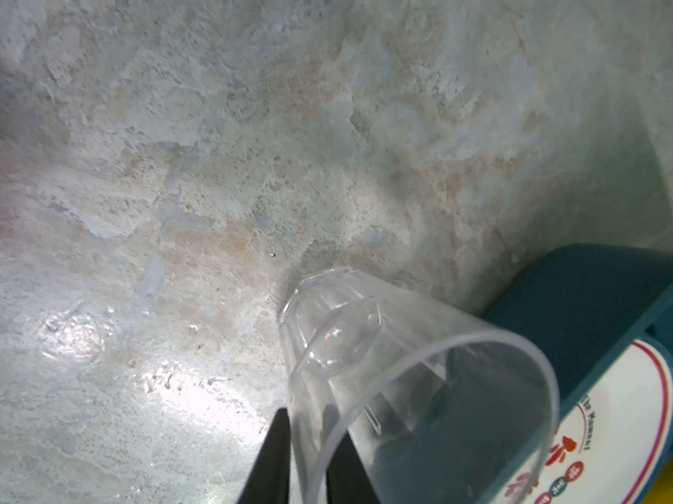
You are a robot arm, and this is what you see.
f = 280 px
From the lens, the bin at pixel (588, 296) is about 15.6 centimeters away.
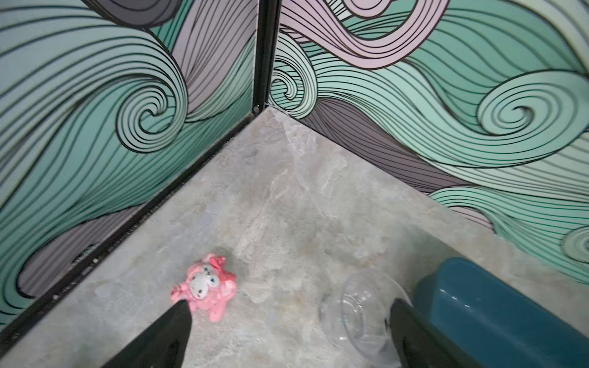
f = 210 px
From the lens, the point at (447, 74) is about 33.3 centimeters away.
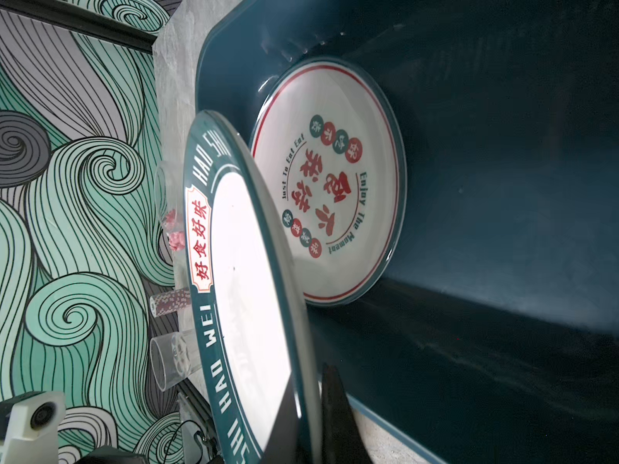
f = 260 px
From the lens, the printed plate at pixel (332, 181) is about 22.1 centimeters away.
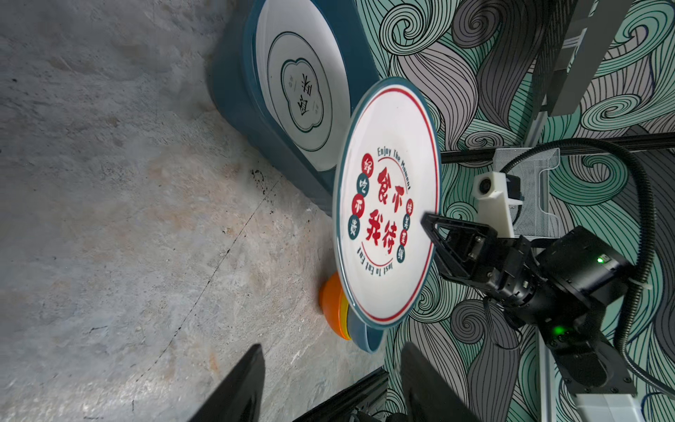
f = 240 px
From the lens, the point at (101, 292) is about 16.1 centimeters away.
